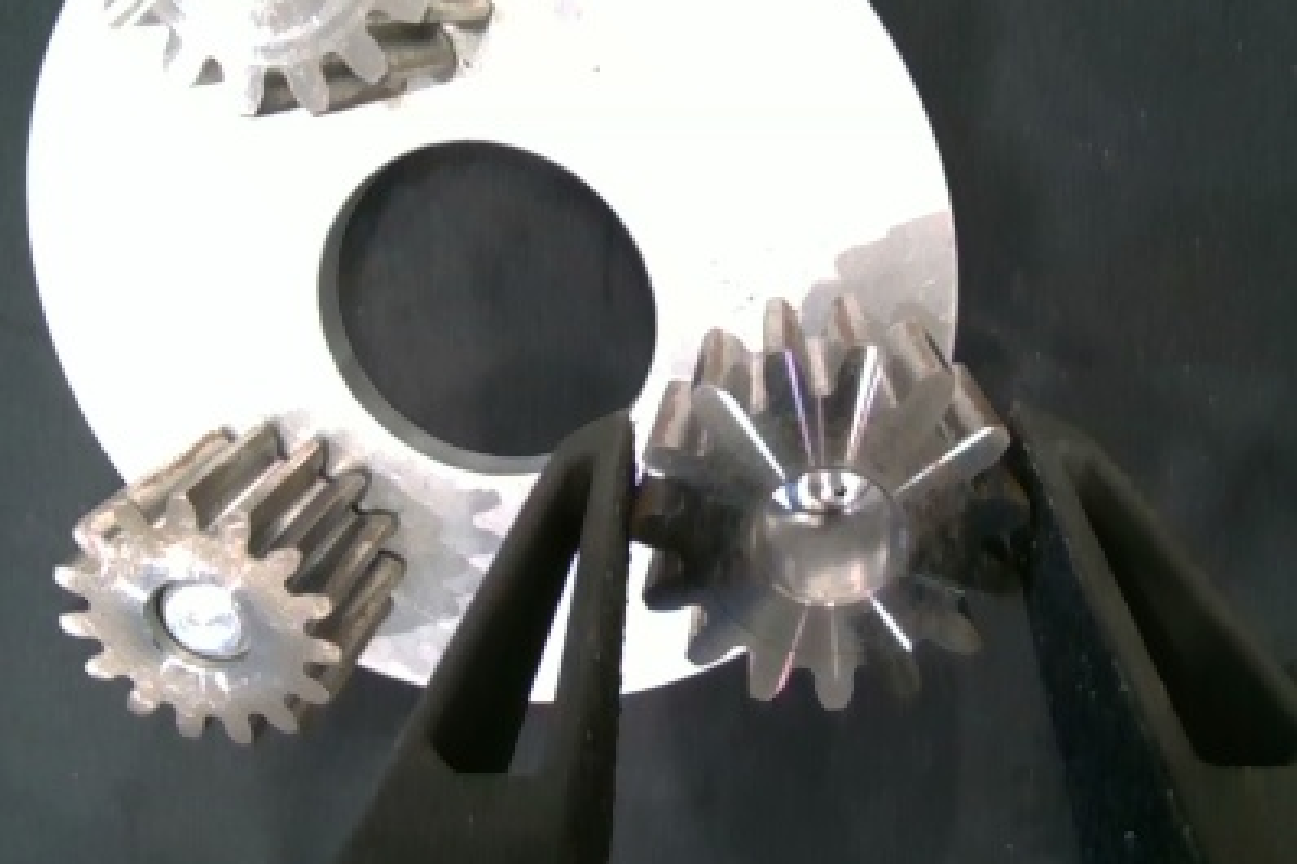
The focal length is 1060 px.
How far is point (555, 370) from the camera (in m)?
0.165
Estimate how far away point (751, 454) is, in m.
0.106
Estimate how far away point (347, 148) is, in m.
0.149
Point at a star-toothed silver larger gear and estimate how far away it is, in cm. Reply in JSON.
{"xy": [822, 445], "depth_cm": 10.6}
